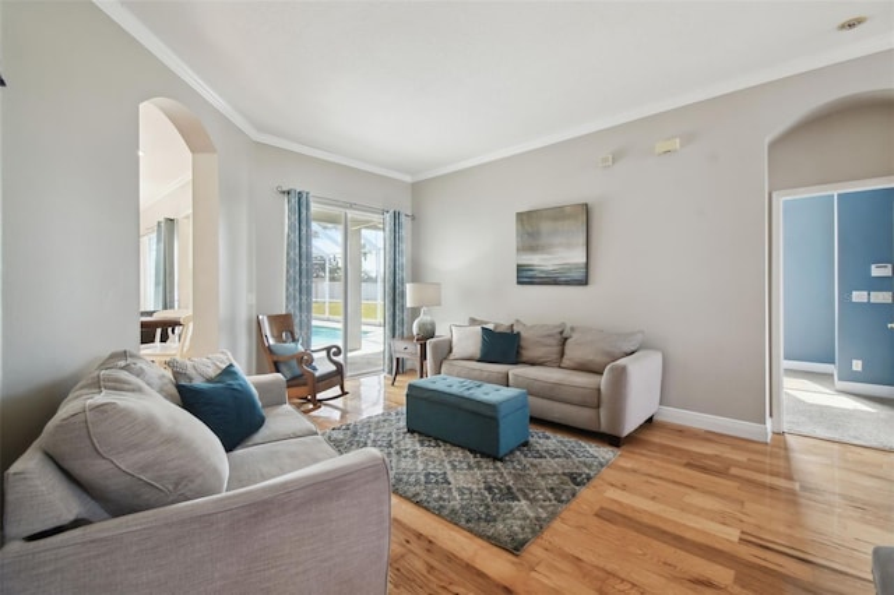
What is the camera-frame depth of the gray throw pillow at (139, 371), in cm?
178.1
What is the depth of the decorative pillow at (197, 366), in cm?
205.3
